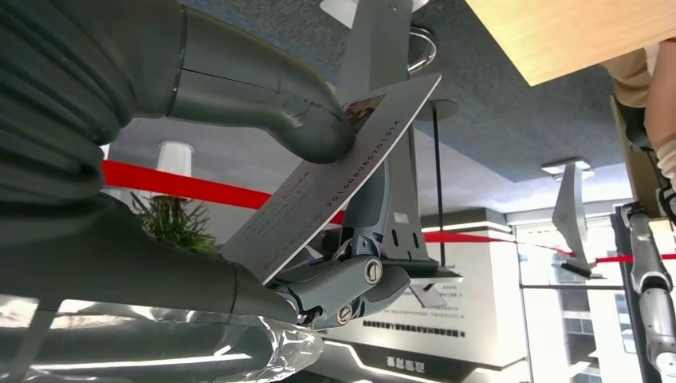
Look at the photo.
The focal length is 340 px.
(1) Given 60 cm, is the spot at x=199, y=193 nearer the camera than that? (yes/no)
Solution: no
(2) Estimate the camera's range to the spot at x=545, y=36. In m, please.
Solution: Approximately 0.425 m.
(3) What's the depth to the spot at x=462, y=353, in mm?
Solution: I'd estimate 5029 mm.
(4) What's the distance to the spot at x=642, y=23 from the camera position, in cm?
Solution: Maybe 40.5 cm.
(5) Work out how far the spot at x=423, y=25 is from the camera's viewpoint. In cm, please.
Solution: Its depth is about 157.7 cm.
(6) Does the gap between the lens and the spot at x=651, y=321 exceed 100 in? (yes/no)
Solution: no
